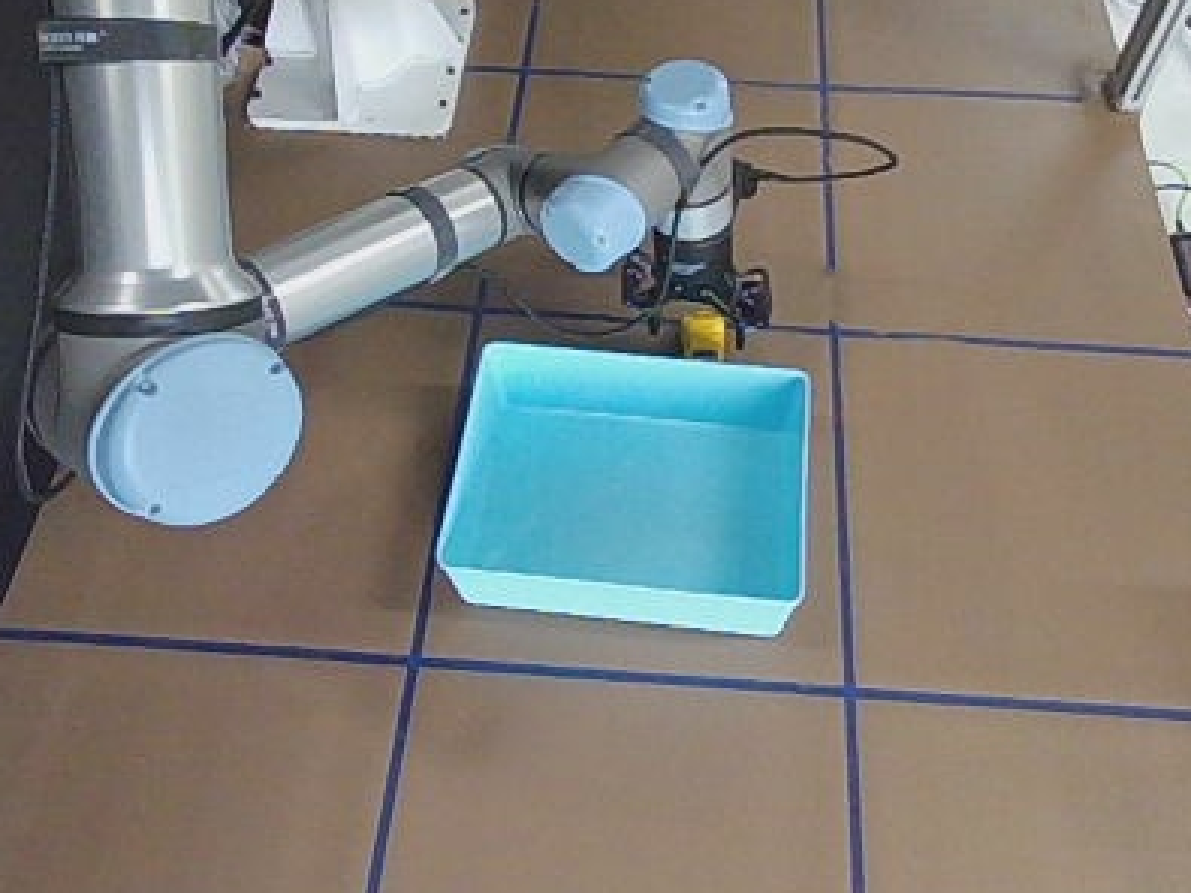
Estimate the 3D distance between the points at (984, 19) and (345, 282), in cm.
108.1
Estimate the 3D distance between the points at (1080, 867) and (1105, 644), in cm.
20.2
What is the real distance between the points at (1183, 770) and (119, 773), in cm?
92.4
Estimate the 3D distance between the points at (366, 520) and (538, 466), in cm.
17.8
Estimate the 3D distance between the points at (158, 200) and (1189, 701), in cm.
94.7
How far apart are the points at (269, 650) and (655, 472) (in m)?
0.403
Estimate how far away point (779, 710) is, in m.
0.999
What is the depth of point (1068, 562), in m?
1.083
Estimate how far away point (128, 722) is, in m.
0.989
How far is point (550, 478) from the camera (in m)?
1.128
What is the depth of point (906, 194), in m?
1.354
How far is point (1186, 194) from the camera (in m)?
1.490
